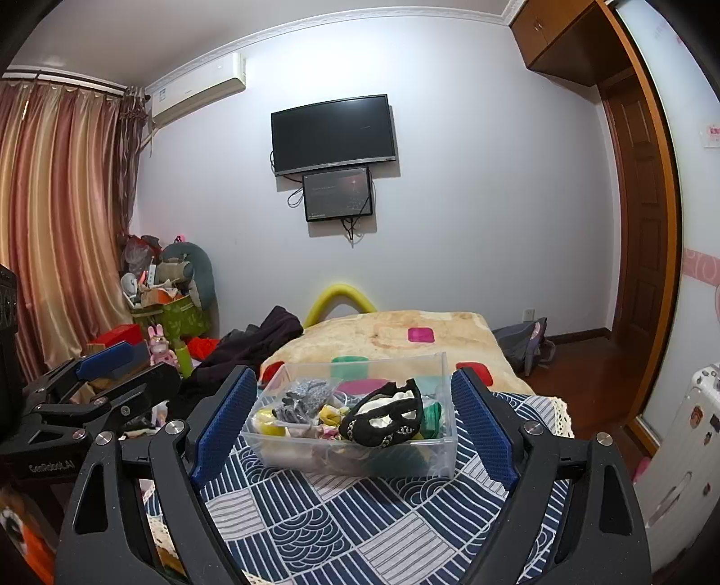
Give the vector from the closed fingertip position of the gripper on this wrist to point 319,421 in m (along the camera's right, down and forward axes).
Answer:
(-0.040, 0.107, 0.174)

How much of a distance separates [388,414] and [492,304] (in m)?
1.669

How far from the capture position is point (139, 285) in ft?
4.775

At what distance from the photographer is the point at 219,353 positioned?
980mm

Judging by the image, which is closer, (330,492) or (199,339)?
(330,492)

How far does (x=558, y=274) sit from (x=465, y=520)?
75.56 inches

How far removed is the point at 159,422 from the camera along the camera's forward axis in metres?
0.684

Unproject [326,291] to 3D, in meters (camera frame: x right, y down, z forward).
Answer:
(-0.162, -0.047, 1.743)

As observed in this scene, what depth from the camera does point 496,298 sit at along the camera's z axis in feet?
5.418

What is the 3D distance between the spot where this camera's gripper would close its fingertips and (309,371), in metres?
0.314

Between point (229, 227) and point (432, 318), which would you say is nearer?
point (432, 318)

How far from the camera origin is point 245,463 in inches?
12.69

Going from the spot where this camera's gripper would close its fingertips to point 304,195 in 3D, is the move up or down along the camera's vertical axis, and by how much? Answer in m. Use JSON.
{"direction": "up", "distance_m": 0.648}

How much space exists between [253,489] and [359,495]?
0.453ft

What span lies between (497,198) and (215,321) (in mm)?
2133

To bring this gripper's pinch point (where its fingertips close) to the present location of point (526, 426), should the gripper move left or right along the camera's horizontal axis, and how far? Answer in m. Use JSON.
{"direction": "right", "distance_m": 0.057}

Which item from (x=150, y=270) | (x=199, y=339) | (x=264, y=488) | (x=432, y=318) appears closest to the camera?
(x=264, y=488)

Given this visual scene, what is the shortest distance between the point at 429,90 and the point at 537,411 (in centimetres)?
179.3

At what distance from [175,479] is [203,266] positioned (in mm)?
1942

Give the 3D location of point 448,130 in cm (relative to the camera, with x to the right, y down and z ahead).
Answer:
(58.6, -102.6, 139.1)

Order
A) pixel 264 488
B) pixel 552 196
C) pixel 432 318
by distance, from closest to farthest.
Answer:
pixel 264 488
pixel 432 318
pixel 552 196

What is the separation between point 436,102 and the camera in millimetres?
1346

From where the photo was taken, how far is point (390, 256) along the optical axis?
1.660m

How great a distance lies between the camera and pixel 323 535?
0.694ft

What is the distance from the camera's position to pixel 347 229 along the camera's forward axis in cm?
164.5

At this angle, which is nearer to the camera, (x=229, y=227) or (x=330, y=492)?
(x=330, y=492)

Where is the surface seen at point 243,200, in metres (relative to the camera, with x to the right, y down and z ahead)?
(-0.718, -0.651, 1.663)
